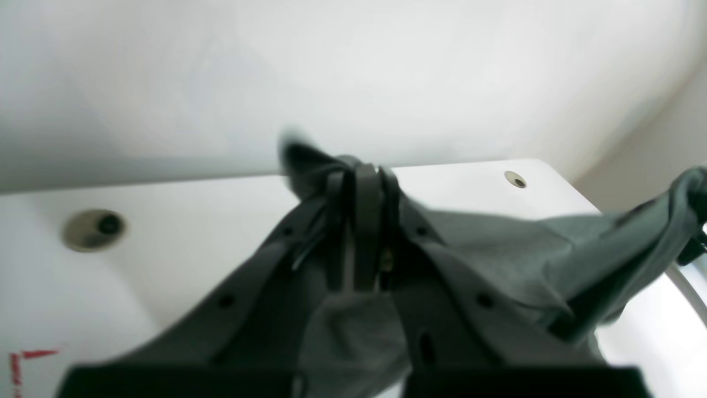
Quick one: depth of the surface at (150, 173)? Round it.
0.49 meters
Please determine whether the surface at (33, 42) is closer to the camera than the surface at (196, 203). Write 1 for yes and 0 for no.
1
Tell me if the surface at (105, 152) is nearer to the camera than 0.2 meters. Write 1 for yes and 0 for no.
0
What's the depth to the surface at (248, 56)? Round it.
0.42 meters
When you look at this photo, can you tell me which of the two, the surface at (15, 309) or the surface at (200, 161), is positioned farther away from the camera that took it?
the surface at (200, 161)
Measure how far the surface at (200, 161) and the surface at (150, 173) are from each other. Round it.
0.08 meters
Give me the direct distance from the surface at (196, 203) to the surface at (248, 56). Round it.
0.23 meters
